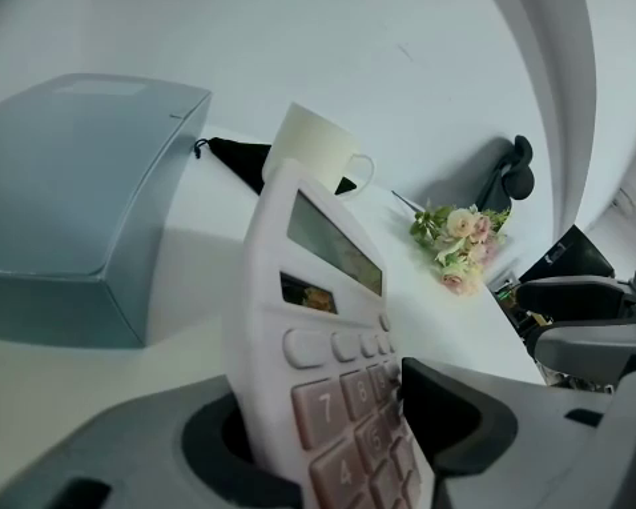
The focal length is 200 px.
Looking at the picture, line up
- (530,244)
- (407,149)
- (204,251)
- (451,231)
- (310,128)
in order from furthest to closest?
(530,244) → (407,149) → (451,231) → (310,128) → (204,251)

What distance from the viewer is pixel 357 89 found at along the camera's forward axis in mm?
335

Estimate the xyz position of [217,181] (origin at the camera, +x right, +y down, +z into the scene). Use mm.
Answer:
(-107, -76, 201)

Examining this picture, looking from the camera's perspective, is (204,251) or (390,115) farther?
(390,115)

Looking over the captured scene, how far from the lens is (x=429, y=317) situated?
19.8 cm

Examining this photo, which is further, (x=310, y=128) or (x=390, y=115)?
(x=390, y=115)

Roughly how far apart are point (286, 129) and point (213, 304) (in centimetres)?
16.1

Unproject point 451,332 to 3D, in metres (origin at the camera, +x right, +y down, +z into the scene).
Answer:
(0.157, 0.094, 0.197)

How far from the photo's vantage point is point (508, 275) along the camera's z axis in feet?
4.79

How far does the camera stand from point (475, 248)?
0.24 m

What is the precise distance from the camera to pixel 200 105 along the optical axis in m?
0.18

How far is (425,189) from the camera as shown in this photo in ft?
1.89

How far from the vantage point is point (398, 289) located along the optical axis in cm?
20.9

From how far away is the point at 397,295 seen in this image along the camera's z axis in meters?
0.20

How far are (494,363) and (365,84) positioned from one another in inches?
21.06

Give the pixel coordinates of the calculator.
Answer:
[323,325]

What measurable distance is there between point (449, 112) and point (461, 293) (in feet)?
1.53

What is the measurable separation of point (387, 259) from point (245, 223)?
0.561 ft
